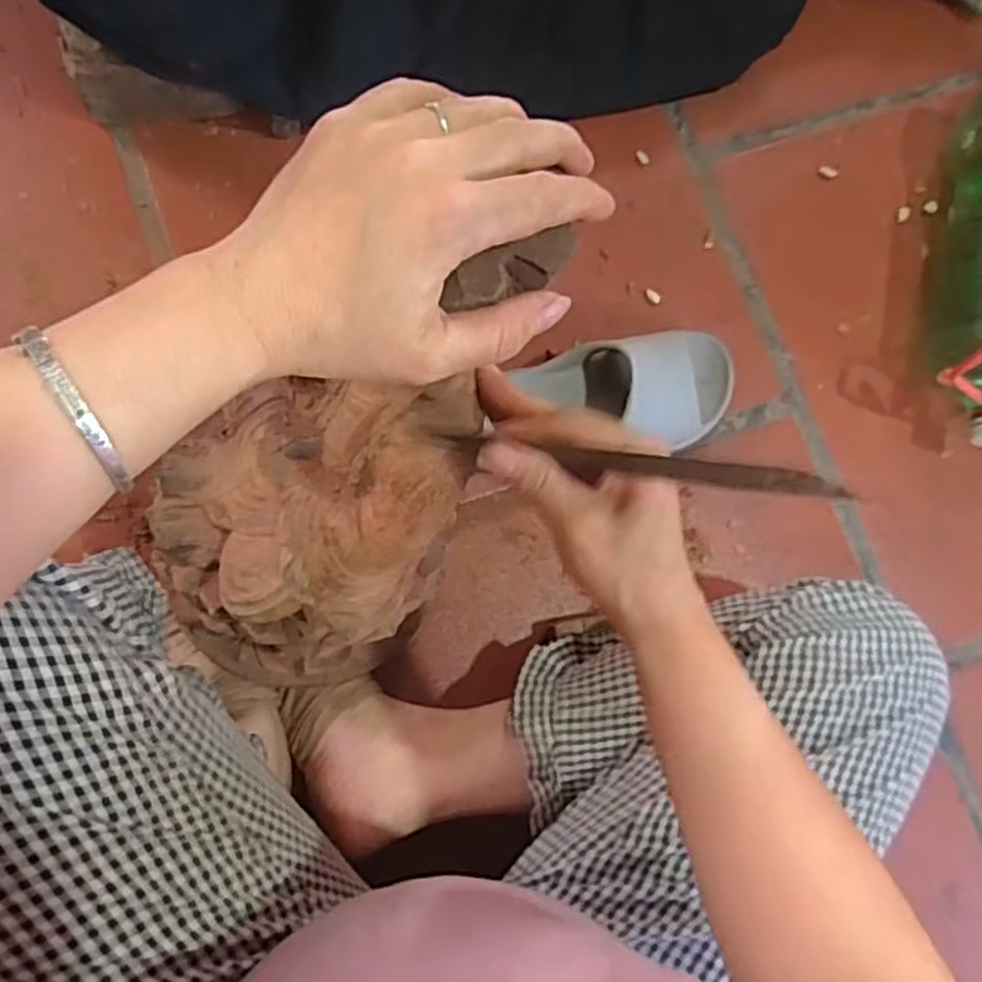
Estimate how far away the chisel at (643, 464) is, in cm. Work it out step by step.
Edges: (455, 448), (850, 493)
True size ≈ 17.3 cm
Size in the image = sqrt((850 - 455)^2 + (493 - 448)^2) = 398 px
Focal length ≈ 770 px
Depth = focal length * true size / size in the image = 770 * 17.3 / 398 = 33.5 cm
